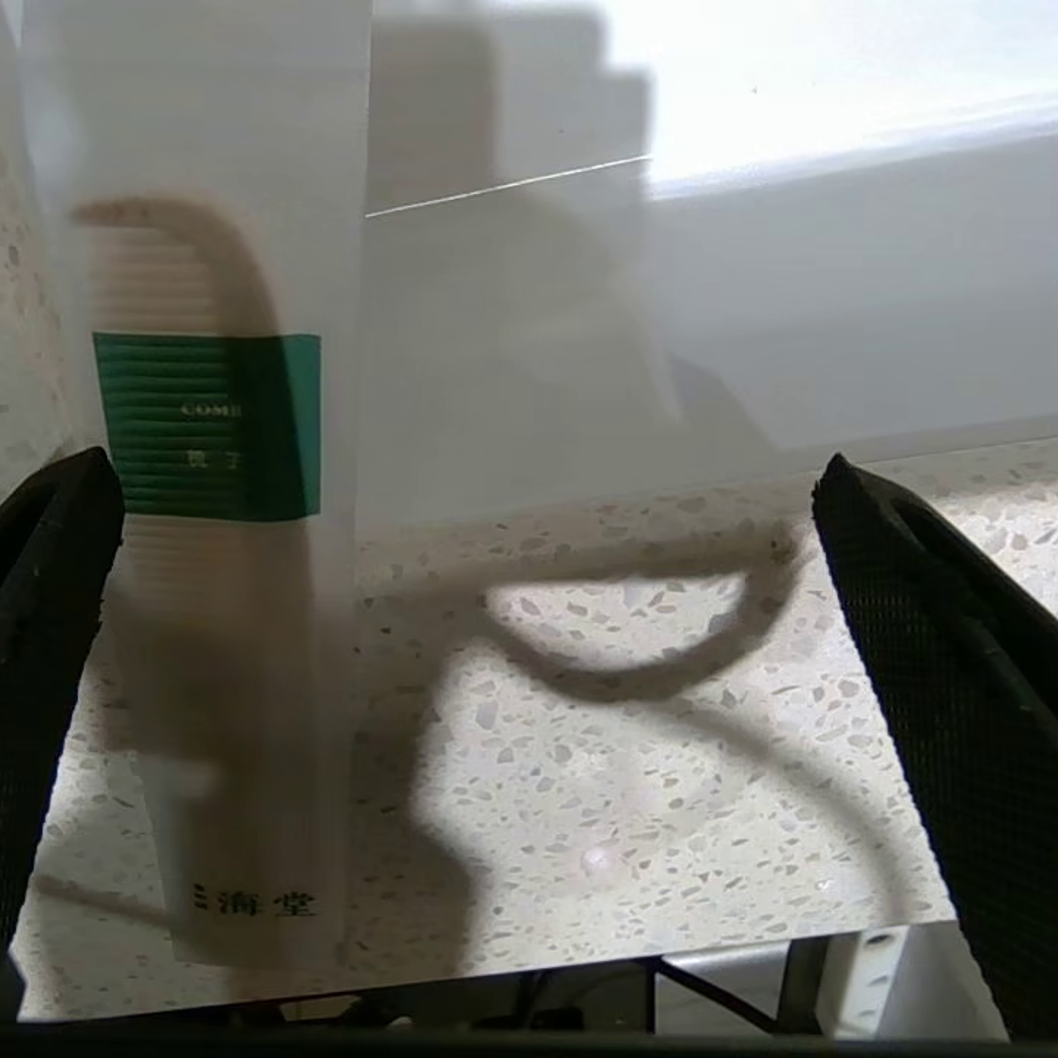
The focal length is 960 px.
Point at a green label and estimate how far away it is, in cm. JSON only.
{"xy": [212, 398], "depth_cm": 13.0}
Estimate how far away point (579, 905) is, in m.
0.22
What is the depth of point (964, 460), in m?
0.16
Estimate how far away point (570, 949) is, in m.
0.23
